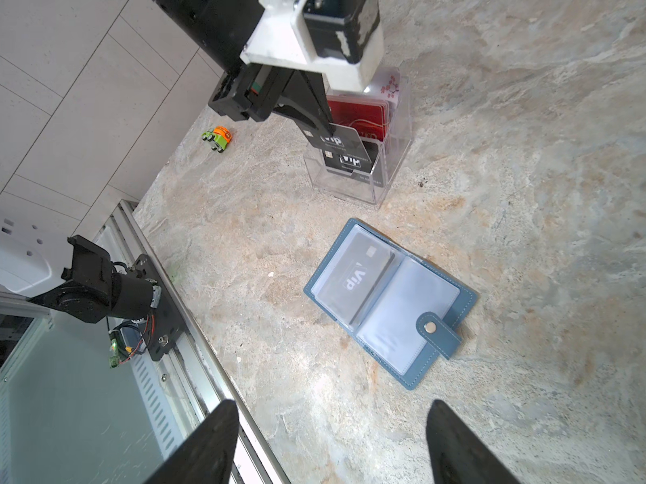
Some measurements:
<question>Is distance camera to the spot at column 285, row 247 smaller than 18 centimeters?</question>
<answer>no</answer>
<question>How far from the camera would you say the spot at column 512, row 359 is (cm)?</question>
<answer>Depth: 22.0 centimeters.</answer>
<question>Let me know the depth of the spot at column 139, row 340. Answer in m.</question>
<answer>0.429 meters from the camera.</answer>
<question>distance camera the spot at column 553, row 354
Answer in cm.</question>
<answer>About 20.9 centimeters.</answer>
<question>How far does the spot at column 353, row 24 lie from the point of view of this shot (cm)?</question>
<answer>Roughly 14.3 centimeters.</answer>
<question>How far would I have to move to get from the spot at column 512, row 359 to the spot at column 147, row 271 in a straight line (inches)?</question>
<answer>Just about 21.5 inches.</answer>
